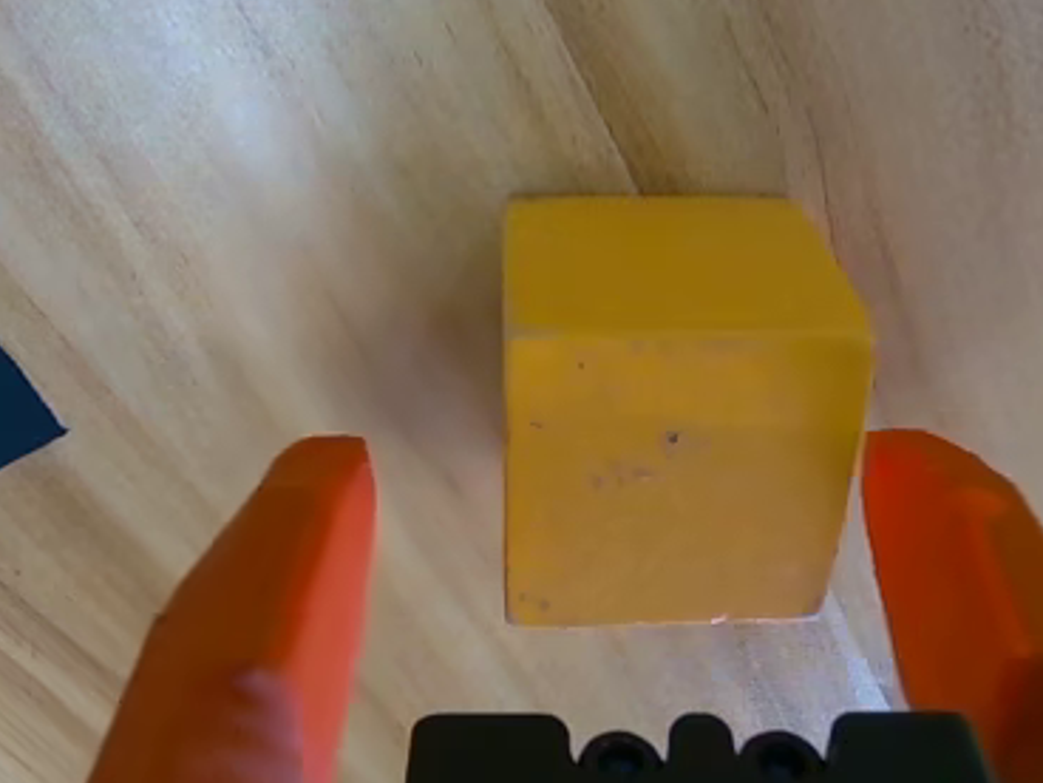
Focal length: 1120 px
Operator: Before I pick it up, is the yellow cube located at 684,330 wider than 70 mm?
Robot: no
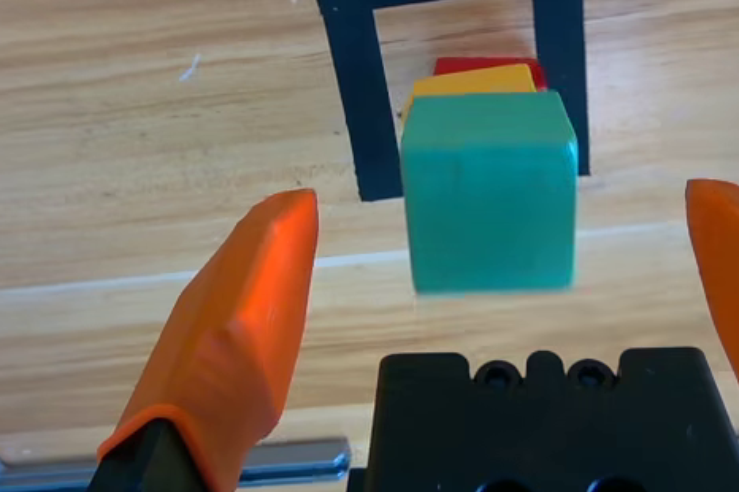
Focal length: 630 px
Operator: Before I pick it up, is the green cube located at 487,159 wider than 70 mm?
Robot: no
